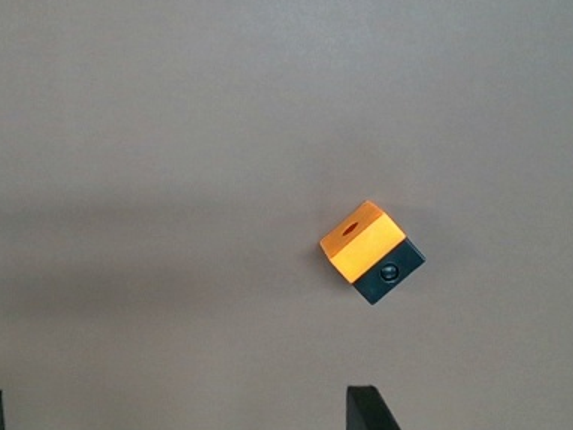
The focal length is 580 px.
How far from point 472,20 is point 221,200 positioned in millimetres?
324

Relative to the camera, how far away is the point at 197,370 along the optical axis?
2.214ft

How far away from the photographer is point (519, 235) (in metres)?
0.674

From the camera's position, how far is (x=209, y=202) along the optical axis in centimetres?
63.5

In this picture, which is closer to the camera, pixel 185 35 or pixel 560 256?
pixel 185 35

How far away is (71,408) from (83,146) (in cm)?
31.1

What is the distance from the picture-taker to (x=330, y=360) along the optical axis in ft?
2.249

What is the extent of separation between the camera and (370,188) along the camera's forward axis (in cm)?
64.8

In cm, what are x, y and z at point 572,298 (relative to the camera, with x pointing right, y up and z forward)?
(31.5, -9.2, 69.4)

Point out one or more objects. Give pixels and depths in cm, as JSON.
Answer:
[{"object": "cube", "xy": [372, 250], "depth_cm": 58.5}]

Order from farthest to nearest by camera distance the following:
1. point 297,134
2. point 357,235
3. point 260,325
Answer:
point 260,325, point 297,134, point 357,235

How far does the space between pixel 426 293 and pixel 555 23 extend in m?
0.316

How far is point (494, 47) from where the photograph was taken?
62.8cm

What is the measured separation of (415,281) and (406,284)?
1.0cm

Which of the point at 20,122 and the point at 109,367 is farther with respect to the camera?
the point at 109,367

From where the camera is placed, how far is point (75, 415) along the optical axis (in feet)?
2.211

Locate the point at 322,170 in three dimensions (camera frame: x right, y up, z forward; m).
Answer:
(0.038, 0.048, 0.639)

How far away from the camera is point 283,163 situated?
0.633m
